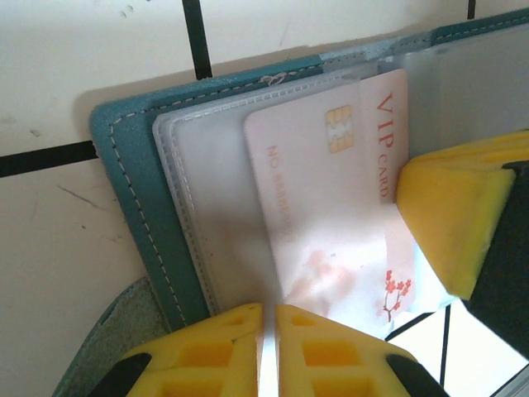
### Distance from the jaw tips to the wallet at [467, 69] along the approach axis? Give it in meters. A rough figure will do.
0.04

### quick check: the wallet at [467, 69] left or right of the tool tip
right

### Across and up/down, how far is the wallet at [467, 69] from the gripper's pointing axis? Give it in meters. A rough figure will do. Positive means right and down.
(0.06, -0.06)

